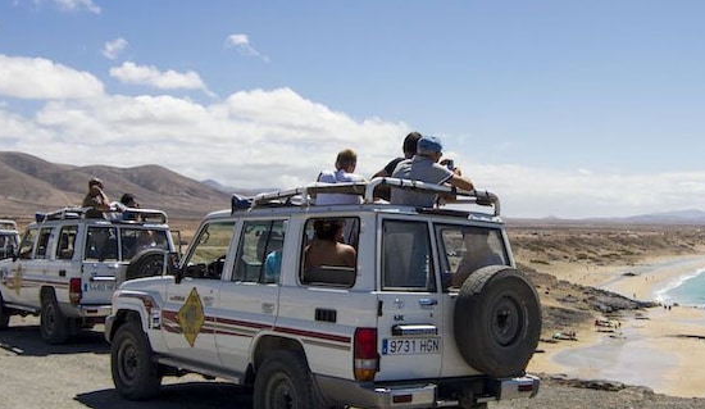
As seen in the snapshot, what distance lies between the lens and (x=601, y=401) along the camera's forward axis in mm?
10414

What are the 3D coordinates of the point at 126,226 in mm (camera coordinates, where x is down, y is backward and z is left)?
(366, -14160, 3690)

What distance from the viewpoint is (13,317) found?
63.9ft

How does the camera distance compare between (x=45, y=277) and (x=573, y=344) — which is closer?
(x=45, y=277)

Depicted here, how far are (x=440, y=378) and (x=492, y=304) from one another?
30.8 inches

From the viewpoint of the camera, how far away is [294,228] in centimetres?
796

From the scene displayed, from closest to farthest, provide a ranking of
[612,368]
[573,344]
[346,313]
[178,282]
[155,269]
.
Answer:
[346,313]
[178,282]
[155,269]
[612,368]
[573,344]

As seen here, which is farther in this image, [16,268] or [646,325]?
[646,325]

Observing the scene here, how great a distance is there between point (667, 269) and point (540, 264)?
1792 cm

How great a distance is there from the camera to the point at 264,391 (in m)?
7.88

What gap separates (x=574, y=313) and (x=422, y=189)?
22356mm

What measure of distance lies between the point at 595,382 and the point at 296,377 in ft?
19.8

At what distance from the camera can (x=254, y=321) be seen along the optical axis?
26.6 feet

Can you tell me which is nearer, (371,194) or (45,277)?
(371,194)

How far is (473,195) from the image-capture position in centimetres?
810

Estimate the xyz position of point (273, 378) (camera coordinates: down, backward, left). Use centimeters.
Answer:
(160, -780, 72)

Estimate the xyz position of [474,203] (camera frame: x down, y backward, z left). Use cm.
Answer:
(-1, -815, -119)

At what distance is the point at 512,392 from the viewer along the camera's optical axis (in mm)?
7305

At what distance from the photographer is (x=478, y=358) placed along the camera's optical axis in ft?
23.2

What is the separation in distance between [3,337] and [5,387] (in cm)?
531

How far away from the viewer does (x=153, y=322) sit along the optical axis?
32.2 ft

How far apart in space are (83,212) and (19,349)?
8.15ft

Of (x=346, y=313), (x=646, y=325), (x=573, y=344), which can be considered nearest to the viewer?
(x=346, y=313)
